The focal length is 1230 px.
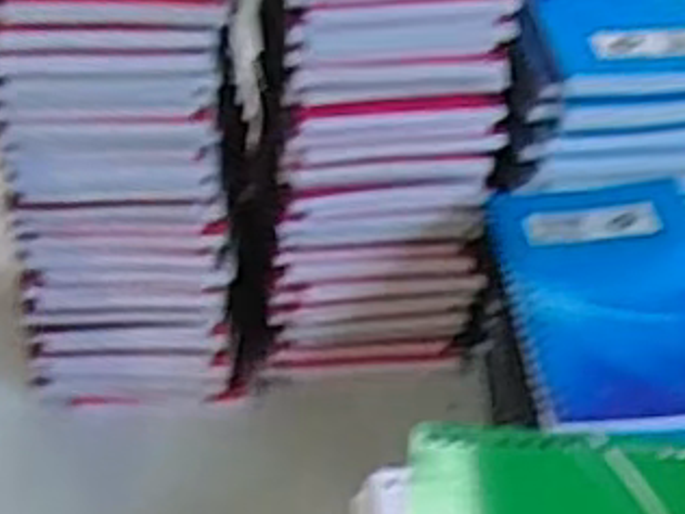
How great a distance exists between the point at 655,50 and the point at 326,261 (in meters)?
0.166

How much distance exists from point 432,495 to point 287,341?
19.4 cm

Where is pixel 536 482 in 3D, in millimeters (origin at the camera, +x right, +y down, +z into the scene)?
(61, 71, 389)

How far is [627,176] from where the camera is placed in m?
0.502

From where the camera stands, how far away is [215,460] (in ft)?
1.773

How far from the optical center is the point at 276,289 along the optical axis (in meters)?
0.550

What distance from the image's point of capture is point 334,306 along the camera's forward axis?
55.6 cm

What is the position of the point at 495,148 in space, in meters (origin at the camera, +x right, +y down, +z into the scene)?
(0.063, -0.044, 0.503)

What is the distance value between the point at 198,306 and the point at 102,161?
8.3cm

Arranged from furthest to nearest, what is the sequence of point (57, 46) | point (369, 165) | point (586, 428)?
1. point (369, 165)
2. point (57, 46)
3. point (586, 428)

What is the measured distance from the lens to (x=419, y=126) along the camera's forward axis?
0.495 m

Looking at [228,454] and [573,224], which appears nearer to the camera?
[573,224]

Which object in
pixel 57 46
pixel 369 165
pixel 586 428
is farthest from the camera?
pixel 369 165

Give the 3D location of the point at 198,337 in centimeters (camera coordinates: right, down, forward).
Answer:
(-6.5, 3.6, 55.5)

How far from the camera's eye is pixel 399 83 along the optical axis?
48.2cm

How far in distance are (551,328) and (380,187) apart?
109 mm

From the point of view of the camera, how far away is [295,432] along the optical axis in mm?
547

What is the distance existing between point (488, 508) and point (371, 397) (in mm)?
182

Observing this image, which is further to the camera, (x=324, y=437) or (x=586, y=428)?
(x=324, y=437)

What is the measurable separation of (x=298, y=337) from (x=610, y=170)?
16.1 cm

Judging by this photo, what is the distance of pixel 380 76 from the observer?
0.479m

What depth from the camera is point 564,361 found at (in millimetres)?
430

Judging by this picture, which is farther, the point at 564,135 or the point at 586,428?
the point at 564,135
